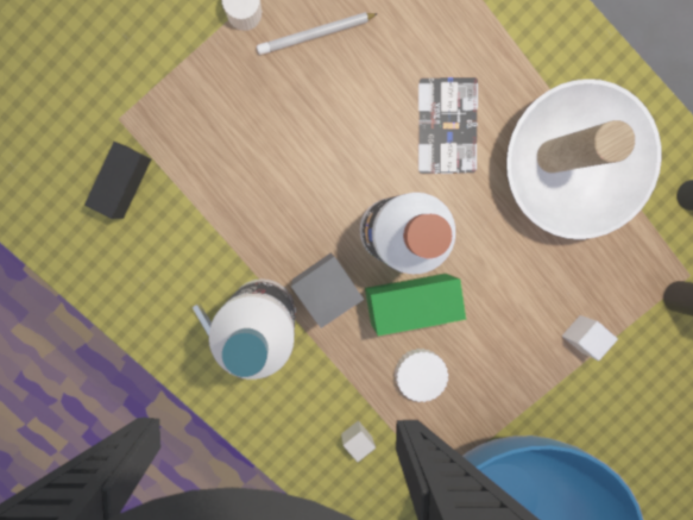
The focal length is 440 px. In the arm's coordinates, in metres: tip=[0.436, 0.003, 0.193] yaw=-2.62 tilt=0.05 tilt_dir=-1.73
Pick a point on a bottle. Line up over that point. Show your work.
Bottle: at (254, 330)
Where the gripper would land: (294, 286)
Error right in the picture ≈ -0.025 m
Error up in the picture ≈ -0.018 m
Picture right, in the arm's axes = (cos(yaw), sin(yaw)) = (cos(-2.62), sin(-2.62)) = (-0.867, -0.498)
Picture up, in the arm's axes = (-sin(yaw), cos(yaw)) = (0.498, -0.867)
Move = error right × picture right + error up × picture up = -0.025 × (-0.867, -0.498) + (-0.018) × (0.498, -0.867) = (0.013, 0.028) m
New position = tip + move = (0.436, 0.003) + (0.013, 0.028) = (0.449, 0.031) m
Length of the move = √(0.013² + 0.028²) = 0.031 m
Lined up already (within 0.02 m)? 0.031 ≥ 0.02, so no
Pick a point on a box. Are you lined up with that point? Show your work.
Box: at (118, 181)
Where the gripper would land: (294, 286)
Error right in the picture ≈ -0.151 m
Error up in the picture ≈ 0.087 m
Picture right, in the arm's axes = (cos(yaw), sin(yaw)) = (cos(-2.62), sin(-2.62)) = (-0.867, -0.498)
Picture up, in the arm's axes = (-sin(yaw), cos(yaw)) = (0.498, -0.867)
Move = error right × picture right + error up × picture up = -0.151 × (-0.867, -0.498) + 0.087 × (0.498, -0.867) = (0.174, 0.000) m
New position = tip + move = (0.436, 0.003) + (0.174, 0.000) = (0.610, 0.003) m
Length of the move = √(0.174² + 0.000²) = 0.174 m
Lined up (within 0.02 m)? 0.174 ≥ 0.02, so no
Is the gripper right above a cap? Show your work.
Cap: at (421, 375)
Where the gripper would land: (294, 286)
Error right in the picture ≈ 0.120 m
Error up in the picture ≈ -0.090 m
Picture right, in the arm's axes = (cos(yaw), sin(yaw)) = (cos(-2.62), sin(-2.62)) = (-0.867, -0.498)
Picture up, in the arm's axes = (-sin(yaw), cos(yaw)) = (0.498, -0.867)
Move = error right × picture right + error up × picture up = 0.120 × (-0.867, -0.498) + (-0.090) × (0.498, -0.867) = (-0.149, 0.018) m
New position = tip + move = (0.436, 0.003) + (-0.149, 0.018) = (0.287, 0.021) m
Length of the move = √((-0.149)² + 0.018²) = 0.150 m
Lined up (within 0.02 m)? 0.150 ≥ 0.02, so no
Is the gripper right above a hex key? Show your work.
Hex key: at (202, 318)
Where the gripper would land: (294, 286)
Error right in the picture ≈ -0.085 m
Error up in the picture ≈ -0.036 m
Picture right, in the arm's axes = (cos(yaw), sin(yaw)) = (cos(-2.62), sin(-2.62)) = (-0.867, -0.498)
Picture up, in the arm's axes = (-sin(yaw), cos(yaw)) = (0.498, -0.867)
Move = error right × picture right + error up × picture up = -0.085 × (-0.867, -0.498) + (-0.036) × (0.498, -0.867) = (0.056, 0.074) m
New position = tip + move = (0.436, 0.003) + (0.056, 0.074) = (0.492, 0.077) m
Length of the move = √(0.056² + 0.074²) = 0.093 m
Lined up (within 0.02 m)? 0.093 ≥ 0.02, so no
